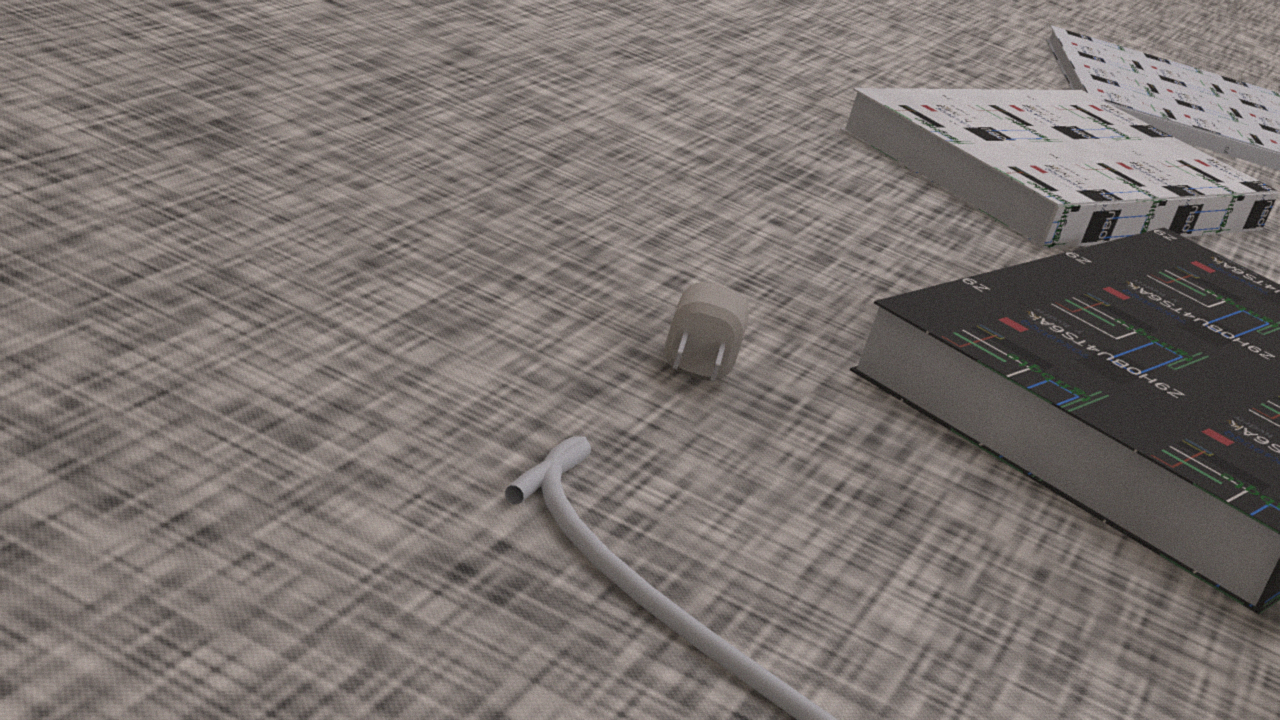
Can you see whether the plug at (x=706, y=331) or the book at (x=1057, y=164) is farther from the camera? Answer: The book.
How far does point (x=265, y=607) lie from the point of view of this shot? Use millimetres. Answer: 442 mm.
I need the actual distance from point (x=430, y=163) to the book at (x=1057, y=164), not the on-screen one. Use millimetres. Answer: 328 mm.
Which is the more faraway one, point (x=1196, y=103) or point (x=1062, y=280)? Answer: Point (x=1196, y=103).
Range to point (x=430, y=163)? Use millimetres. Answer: 733 mm.
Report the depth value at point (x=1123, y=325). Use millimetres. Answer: 701 mm.
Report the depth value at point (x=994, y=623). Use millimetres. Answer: 531 mm.
